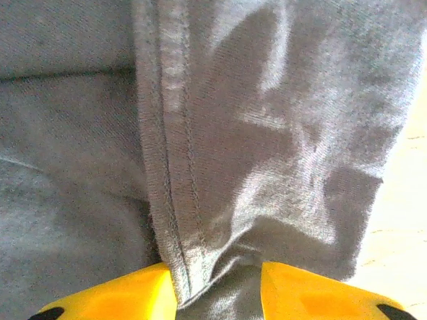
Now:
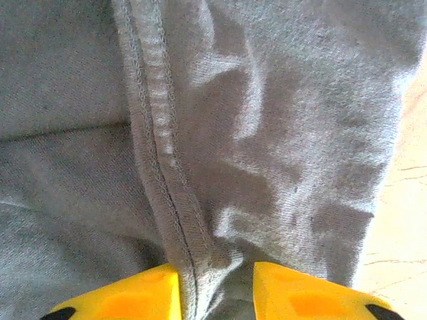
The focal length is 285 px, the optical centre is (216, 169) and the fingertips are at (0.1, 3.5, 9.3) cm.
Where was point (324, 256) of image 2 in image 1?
[334, 220]
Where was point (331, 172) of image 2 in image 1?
[347, 133]
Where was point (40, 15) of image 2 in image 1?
out of view
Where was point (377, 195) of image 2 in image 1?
[389, 159]
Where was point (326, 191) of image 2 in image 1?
[340, 154]
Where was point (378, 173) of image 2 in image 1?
[393, 136]
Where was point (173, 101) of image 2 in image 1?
[188, 48]
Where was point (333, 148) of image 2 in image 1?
[351, 108]
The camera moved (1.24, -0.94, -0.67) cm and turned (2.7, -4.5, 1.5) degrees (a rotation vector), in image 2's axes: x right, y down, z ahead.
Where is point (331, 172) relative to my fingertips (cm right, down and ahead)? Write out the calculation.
In image 1: (347, 133)
Lens distortion: small
Corrected for the turn = (347, 133) rotated by (-2.7, 4.5, -1.5) degrees = (374, 142)
Shift in x = 374 - 331 = 43 px
Pixels from centre = 374 - 216 = 158 px
Depth = (focal length × move right - pixels from centre × move ahead) / shift = (285 × 1.24 - 158 × (-0.67)) / 43 = (353.4 - (-105.86)) / 43 = 459.26 / 43 = 10.7 cm
Right of the camera = (x - centre x) × depth / focal length = (331 - 216) × 10.7 / 285 = 4.3 cm
Down from the camera = (y - centre y) × depth / focal length = (172 - 169) × 10.7 / 285 = 0.1 cm
Offset = (right, down, depth) - fingertips = (4.3, 0.1, 10.7) - (0.1, 3.5, 9.3) = (4.2, -3.4, 1.4) cm
Between the fingers? no
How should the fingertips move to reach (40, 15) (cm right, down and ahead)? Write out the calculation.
In image 1: out of view, so can't triangulate
Estimated depth ≈ 8.6 cm
Right of the camera = (x - centre x) × depth / focal length = (40 - 216) × 8.6 / 285 = -5.3 cm
Down from the camera = (y - centre y) × depth / focal length = (15 - 169) × 8.6 / 285 = -4.6 cm
Offset = (right, down, depth) - fingertips = (-5.3, -4.6, 8.6) - (0.1, 3.5, 9.3) = (-5.4, -8.1, -0.7) cm
Between the fingers? no
